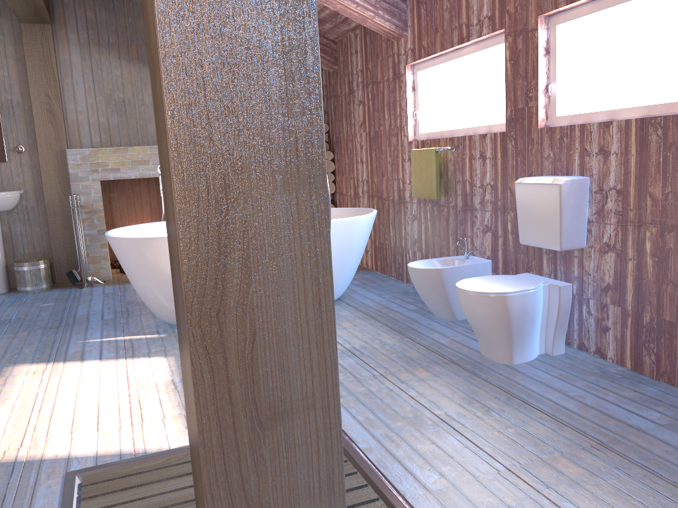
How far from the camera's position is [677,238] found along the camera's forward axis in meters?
2.47

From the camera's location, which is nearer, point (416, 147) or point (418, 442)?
point (418, 442)

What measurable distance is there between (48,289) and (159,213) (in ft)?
6.52

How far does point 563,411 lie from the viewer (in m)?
2.39

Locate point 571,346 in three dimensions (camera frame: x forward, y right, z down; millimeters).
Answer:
(3139, 1241, 497)

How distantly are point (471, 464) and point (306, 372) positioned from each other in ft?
4.02

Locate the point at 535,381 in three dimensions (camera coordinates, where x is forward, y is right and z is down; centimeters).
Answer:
(271, 91, 59)

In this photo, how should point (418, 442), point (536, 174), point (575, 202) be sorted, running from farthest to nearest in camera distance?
point (536, 174)
point (575, 202)
point (418, 442)

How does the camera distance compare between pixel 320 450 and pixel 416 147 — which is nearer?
pixel 320 450

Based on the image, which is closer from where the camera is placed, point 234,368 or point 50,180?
point 234,368

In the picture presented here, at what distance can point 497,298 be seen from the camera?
2808mm

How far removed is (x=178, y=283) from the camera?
1023 millimetres

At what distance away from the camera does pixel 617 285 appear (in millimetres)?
2798

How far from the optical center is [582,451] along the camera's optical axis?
207 cm

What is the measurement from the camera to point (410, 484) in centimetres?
192

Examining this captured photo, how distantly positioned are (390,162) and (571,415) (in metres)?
3.04

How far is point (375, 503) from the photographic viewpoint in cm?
181

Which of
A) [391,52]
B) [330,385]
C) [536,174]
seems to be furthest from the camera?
[391,52]

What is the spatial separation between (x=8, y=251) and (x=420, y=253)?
398cm

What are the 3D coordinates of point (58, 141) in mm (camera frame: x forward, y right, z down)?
(5640, -2694, -1084)

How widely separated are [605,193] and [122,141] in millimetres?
4740

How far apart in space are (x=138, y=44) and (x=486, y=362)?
15.7 feet

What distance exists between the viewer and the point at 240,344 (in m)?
0.99
